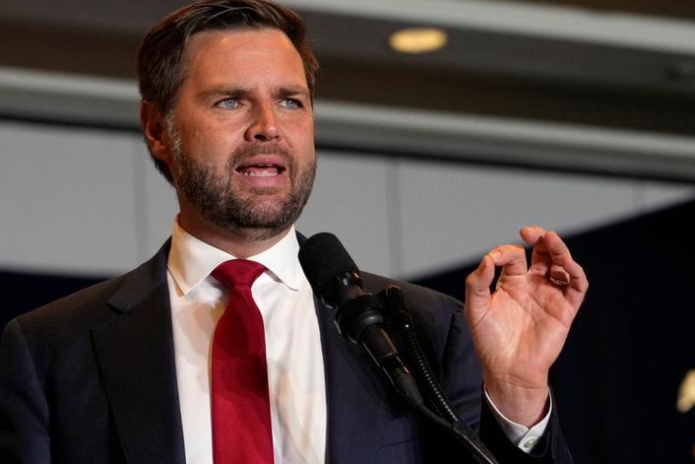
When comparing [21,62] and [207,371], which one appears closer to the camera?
[207,371]

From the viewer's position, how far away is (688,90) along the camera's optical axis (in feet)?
43.2

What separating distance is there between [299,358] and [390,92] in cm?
915

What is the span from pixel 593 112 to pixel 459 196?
0.77 metres

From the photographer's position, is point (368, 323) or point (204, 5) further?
point (204, 5)

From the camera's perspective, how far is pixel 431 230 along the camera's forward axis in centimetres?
1366

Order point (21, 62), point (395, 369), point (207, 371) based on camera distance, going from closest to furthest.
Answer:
point (395, 369)
point (207, 371)
point (21, 62)

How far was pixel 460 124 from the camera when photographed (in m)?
13.7

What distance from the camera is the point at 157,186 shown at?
41.1ft

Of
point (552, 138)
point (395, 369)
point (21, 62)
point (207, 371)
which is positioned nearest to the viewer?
point (395, 369)

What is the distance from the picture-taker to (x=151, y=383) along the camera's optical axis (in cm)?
370

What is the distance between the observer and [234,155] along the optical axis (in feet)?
12.6

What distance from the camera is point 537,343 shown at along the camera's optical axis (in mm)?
3458

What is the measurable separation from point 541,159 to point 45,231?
3.00m

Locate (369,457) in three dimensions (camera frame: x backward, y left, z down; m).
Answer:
(-3.61, -0.03, 0.28)

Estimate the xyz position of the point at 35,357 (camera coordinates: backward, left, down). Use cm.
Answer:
(-378, 40, 16)

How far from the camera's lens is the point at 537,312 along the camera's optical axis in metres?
3.50

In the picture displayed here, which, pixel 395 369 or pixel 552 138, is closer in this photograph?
pixel 395 369

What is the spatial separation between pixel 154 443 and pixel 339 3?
24.2 feet

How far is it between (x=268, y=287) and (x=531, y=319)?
23.2 inches

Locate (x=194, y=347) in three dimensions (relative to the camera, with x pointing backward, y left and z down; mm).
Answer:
(-3854, 201, 151)

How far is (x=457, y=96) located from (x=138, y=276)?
30.2 ft

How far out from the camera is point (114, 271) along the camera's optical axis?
39.4 feet
